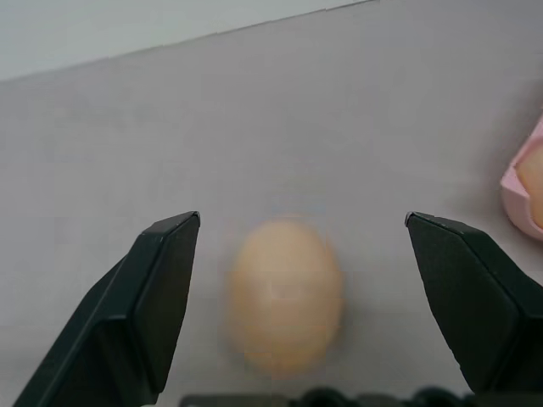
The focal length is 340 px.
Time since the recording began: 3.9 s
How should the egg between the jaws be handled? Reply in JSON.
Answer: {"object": "egg", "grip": "gentle", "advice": "close the jaws slowly and avoid squeezing hard, as it may crack"}
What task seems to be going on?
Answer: The gripper seems to be about to pick up an egg, perhaps to put it in the pink holder.
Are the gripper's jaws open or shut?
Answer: The gripper's jaws are open.
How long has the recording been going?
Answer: 3.9 seconds
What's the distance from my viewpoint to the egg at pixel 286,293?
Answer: 10.5 centimetres.
